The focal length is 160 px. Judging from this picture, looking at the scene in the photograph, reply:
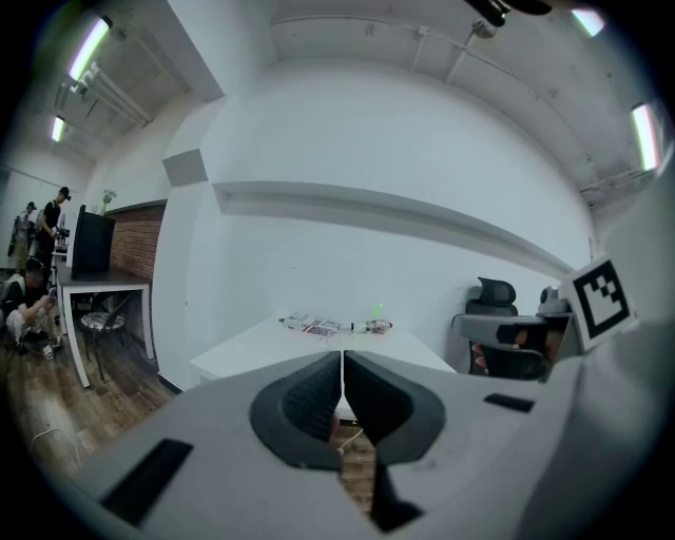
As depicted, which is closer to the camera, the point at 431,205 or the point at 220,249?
the point at 431,205

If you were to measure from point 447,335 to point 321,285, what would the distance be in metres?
0.878

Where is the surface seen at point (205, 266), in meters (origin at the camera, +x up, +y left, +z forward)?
(0.021, 0.835, 0.825)

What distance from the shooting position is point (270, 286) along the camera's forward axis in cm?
89.1

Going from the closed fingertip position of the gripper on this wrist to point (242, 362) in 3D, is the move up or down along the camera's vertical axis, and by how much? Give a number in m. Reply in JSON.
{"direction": "down", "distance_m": 0.212}

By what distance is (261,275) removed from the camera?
894 mm

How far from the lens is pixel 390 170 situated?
0.747 m

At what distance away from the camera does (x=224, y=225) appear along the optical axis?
909 mm

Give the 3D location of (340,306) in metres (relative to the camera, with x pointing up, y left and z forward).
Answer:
(-0.208, -0.009, 0.884)

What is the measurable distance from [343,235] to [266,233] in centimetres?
46.6

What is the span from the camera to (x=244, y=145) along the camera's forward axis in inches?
30.04

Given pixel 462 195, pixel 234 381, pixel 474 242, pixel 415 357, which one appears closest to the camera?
pixel 234 381

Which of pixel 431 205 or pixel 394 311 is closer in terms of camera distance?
pixel 431 205

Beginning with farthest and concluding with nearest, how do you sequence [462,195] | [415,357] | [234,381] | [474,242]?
[474,242], [462,195], [415,357], [234,381]

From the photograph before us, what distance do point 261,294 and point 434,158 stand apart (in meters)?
1.316

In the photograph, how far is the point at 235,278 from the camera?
2.936 feet

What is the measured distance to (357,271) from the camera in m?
0.891

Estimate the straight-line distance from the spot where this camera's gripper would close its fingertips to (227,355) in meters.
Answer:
0.483

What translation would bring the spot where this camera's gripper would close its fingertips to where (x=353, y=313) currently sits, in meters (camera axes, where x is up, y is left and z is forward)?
(-0.197, -0.078, 0.772)

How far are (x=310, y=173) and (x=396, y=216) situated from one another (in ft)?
1.791

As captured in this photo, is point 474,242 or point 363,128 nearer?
point 363,128

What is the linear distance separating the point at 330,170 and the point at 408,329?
100.2 centimetres

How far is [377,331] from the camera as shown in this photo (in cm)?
79.5

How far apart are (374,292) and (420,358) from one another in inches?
16.67

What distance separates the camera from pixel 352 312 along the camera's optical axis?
0.882 m

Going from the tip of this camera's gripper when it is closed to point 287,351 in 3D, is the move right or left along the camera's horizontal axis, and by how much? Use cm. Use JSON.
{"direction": "left", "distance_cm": 18.4}

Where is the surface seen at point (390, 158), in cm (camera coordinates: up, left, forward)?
(61.2, -28.7, 74.9)
